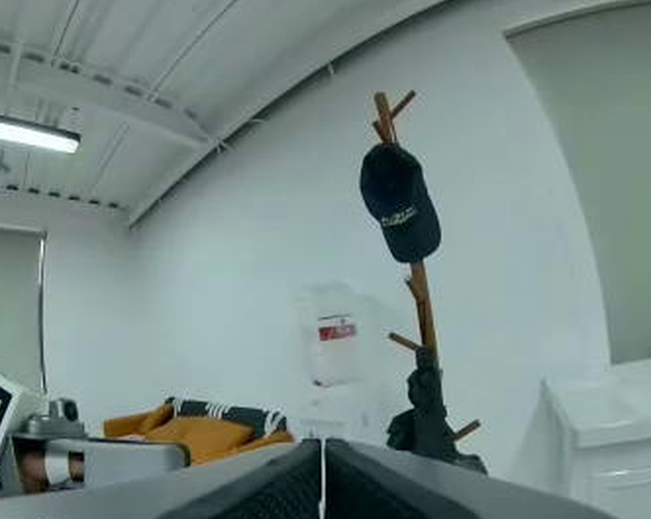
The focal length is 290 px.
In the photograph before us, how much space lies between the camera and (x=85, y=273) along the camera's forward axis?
292.3cm

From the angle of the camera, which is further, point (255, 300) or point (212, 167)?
point (212, 167)

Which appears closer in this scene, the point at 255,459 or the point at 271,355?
the point at 255,459

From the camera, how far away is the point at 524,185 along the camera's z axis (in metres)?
1.08

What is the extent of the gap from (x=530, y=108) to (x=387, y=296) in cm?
108.8

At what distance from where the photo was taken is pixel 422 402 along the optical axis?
1.723 ft

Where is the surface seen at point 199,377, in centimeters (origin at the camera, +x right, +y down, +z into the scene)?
(-107.6, 98.2, 225.0)

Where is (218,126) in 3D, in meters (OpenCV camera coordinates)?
(-0.858, -1.097, 2.249)

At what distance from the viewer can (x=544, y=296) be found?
0.97 metres

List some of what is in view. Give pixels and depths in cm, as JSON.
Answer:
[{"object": "umbrella", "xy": [430, 425], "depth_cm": 51.3}]

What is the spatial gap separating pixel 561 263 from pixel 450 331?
52.5 cm

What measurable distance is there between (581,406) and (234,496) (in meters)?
0.96

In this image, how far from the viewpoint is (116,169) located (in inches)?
104.71

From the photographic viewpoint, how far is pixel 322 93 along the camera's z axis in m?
1.87

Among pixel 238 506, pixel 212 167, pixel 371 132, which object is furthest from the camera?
pixel 212 167

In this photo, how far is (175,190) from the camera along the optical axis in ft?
9.64

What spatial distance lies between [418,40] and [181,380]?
3.18 m

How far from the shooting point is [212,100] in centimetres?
213.5
